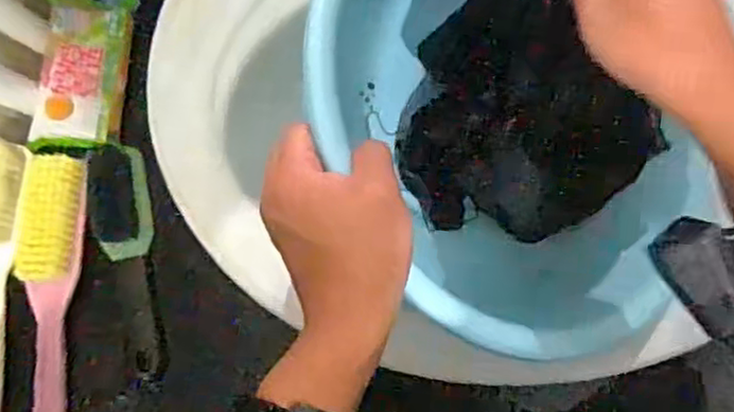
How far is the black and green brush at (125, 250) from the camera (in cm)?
50.8
